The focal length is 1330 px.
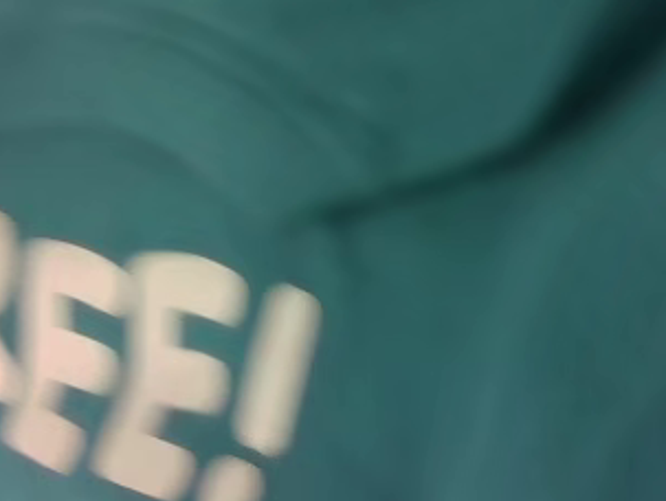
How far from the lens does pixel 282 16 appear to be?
302 mm

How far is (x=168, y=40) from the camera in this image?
12.72 inches

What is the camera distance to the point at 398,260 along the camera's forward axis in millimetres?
286

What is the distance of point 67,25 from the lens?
348 mm

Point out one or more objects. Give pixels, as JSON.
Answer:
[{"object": "lettering", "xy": [78, 363]}]

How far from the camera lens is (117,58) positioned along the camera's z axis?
0.329 meters
